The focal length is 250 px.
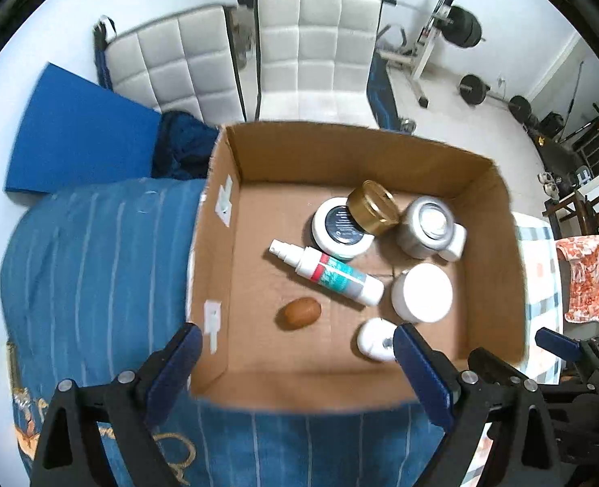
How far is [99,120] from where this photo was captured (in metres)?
0.453

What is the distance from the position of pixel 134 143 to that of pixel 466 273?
86.4 centimetres

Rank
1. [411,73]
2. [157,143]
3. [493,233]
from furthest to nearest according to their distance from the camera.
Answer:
[411,73] > [157,143] > [493,233]

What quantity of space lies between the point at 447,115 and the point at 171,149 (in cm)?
188.3

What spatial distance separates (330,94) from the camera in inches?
34.20

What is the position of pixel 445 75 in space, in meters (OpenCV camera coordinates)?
(1.409, -1.637, 1.686)

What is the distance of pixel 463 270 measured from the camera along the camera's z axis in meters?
0.297

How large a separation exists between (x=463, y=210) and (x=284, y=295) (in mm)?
279

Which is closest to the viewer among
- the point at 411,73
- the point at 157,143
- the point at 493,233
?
the point at 493,233

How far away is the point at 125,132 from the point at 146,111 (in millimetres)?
119

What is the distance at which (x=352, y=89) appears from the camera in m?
0.863

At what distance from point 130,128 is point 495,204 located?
0.873 meters

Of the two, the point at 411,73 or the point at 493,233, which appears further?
the point at 411,73

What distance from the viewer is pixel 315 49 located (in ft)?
2.329

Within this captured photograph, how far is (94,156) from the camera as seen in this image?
46.5 centimetres

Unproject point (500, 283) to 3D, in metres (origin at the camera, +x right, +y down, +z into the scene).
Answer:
(0.240, 0.045, 0.222)

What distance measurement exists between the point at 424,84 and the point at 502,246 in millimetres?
2069

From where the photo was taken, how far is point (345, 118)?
0.837 m

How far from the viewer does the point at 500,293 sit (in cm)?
22.1

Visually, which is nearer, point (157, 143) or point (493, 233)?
point (493, 233)

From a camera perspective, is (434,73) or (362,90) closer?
(362,90)

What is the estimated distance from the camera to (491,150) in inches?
57.10

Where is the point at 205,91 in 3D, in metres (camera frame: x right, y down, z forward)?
(-0.325, -0.540, 0.717)
